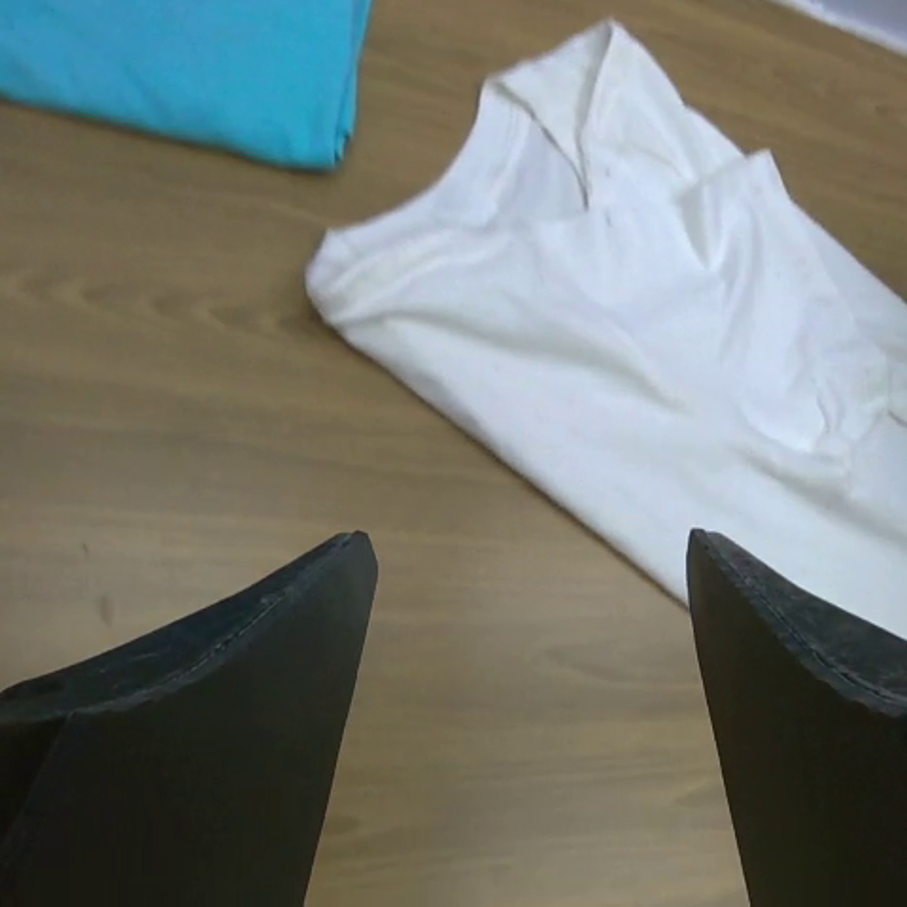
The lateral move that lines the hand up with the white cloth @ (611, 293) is 0.035 meters to the right.
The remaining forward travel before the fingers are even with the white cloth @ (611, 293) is 0.238 meters.
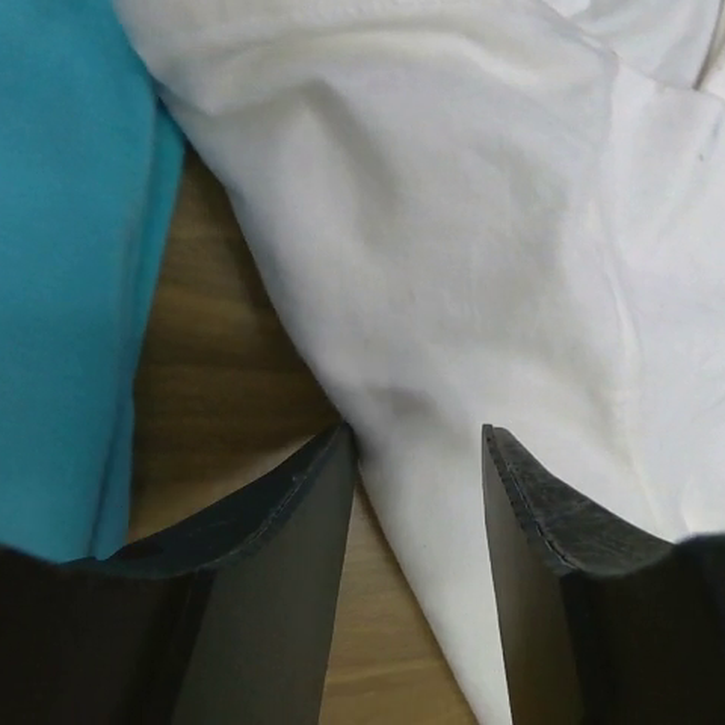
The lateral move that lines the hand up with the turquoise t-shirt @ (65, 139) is 0.056 meters to the left.
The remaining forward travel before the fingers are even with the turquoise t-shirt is 0.010 meters.
